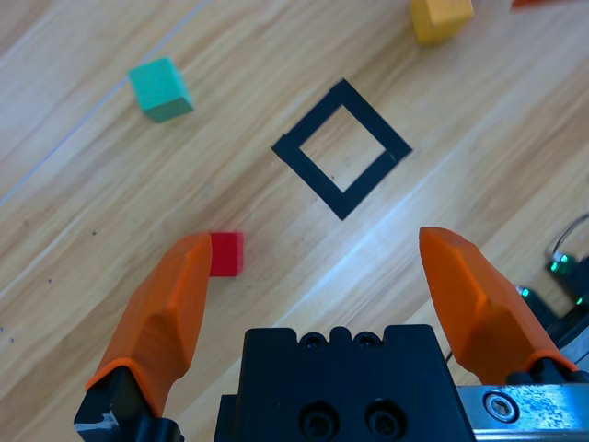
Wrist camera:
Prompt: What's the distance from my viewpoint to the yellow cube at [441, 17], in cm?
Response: 32.5 centimeters

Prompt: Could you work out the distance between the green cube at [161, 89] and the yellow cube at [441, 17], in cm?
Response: 26.1 centimeters

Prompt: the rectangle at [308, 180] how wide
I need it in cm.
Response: 10.2 centimeters

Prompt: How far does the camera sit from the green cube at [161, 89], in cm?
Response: 32.4 centimeters

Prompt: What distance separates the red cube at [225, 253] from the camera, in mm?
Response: 325 millimeters

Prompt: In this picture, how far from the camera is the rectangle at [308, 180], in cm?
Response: 36.6 centimeters

